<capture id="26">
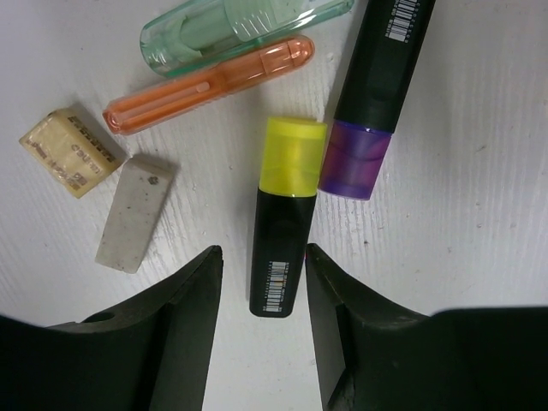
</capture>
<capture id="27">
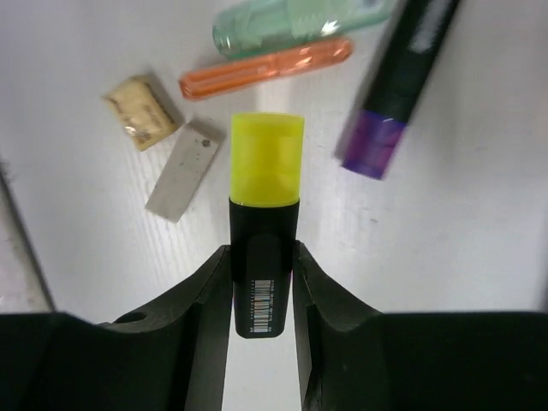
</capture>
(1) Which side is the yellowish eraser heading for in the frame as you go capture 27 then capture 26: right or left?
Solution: Left
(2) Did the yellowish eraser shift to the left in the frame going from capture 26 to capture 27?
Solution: No
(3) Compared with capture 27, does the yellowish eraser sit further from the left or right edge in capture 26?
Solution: Right
